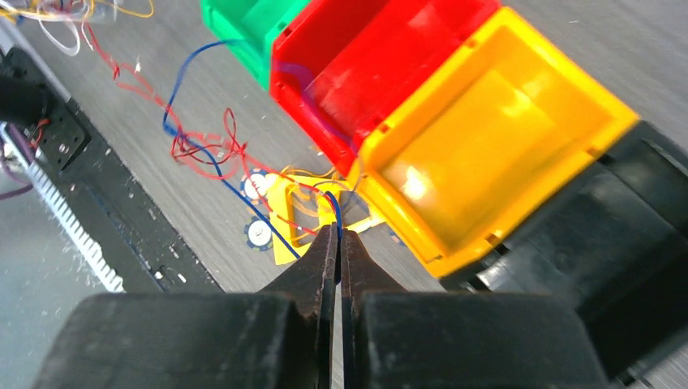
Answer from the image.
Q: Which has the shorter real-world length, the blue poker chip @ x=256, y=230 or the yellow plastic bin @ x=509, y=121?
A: The blue poker chip
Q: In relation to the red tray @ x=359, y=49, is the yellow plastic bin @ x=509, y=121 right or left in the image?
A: Right
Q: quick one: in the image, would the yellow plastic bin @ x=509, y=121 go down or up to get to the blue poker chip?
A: Down
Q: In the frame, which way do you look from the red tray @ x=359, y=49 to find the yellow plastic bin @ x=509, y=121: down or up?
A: Down
